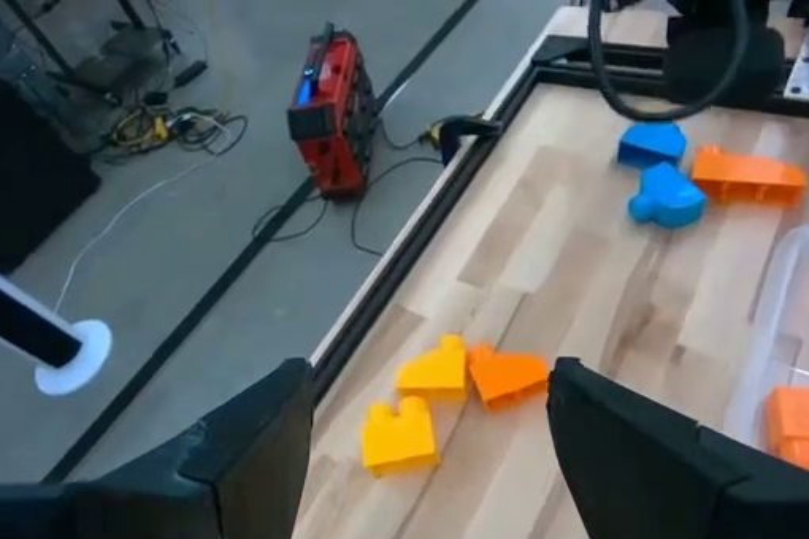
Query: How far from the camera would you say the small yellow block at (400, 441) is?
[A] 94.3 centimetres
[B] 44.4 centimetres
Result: [B] 44.4 centimetres
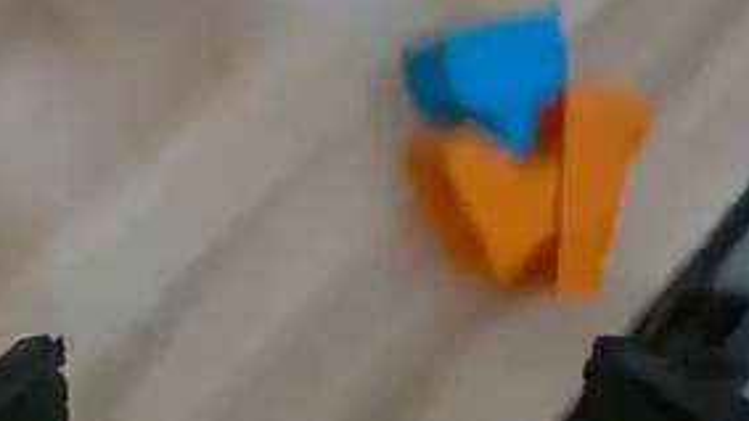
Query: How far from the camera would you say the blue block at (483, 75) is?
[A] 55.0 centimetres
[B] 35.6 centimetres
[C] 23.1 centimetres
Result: [B] 35.6 centimetres
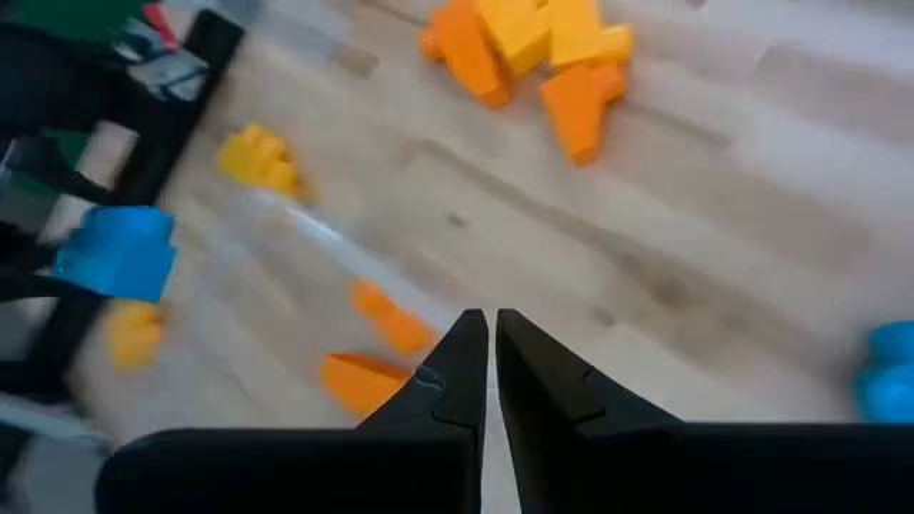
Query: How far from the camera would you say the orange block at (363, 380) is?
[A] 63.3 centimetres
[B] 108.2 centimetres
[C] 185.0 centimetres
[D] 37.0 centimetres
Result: [D] 37.0 centimetres
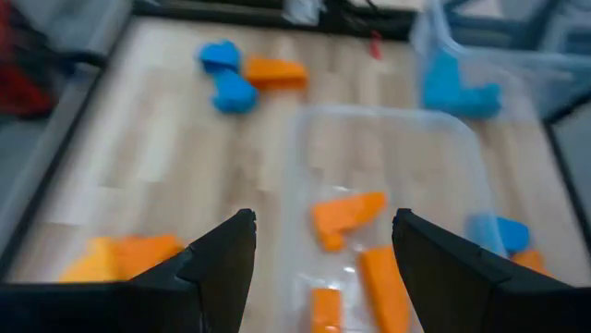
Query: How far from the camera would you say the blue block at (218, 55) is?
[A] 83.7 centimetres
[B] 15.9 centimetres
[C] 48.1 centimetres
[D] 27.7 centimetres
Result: [C] 48.1 centimetres
